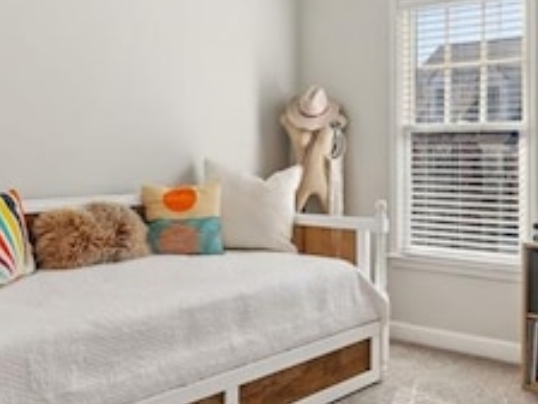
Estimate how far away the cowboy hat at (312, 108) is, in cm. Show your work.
Opposite edges: (281, 119), (344, 119)
Physical size ~ 36.8 cm
Apparent size = 344 - 281 = 63 px
Focal length ~ 740 px
Distance from the camera = focal length * physical size / apparent size = 740 * 36.8 / 63 = 432.3 cm
